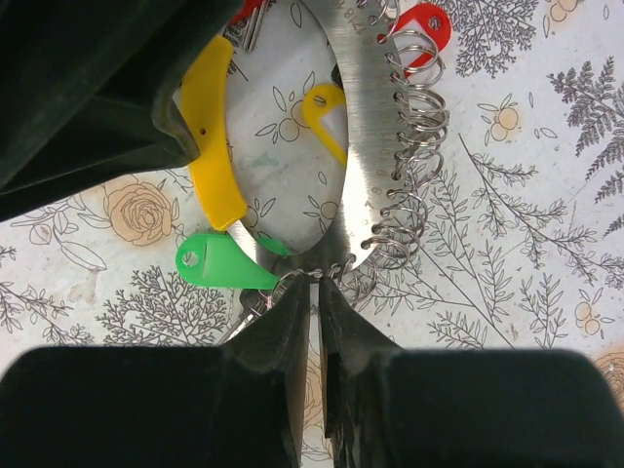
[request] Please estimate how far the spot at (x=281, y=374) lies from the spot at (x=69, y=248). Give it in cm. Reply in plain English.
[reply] The segment joining the spot at (x=281, y=374) and the spot at (x=69, y=248) has a length of 14.9 cm.
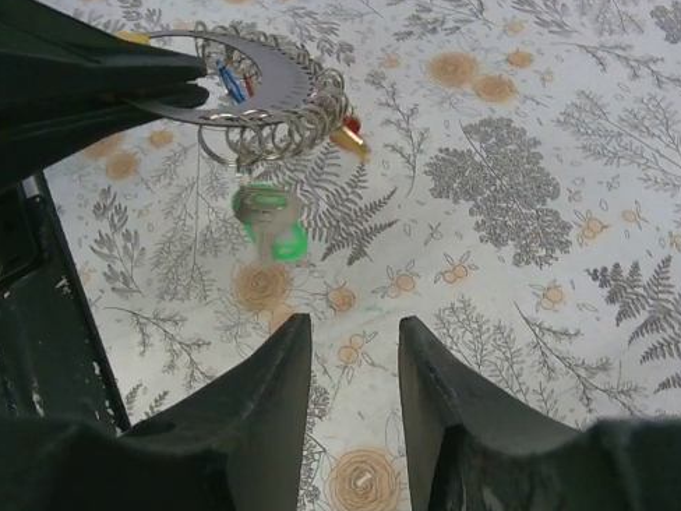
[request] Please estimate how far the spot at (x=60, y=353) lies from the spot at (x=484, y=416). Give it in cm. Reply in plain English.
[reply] The segment joining the spot at (x=60, y=353) and the spot at (x=484, y=416) has a length of 36.8 cm.
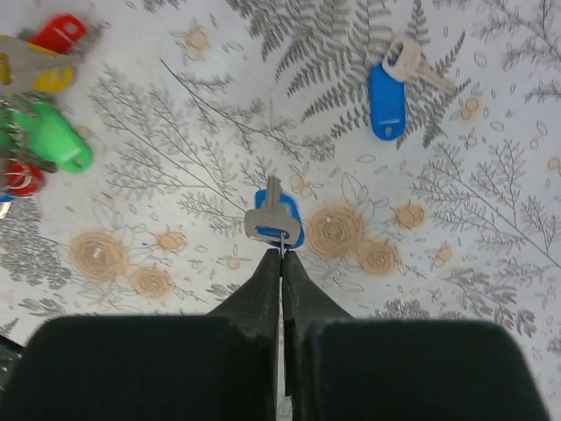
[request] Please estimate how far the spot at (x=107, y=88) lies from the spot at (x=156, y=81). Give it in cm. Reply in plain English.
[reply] The segment joining the spot at (x=107, y=88) and the spot at (x=156, y=81) has a length of 3.0 cm.
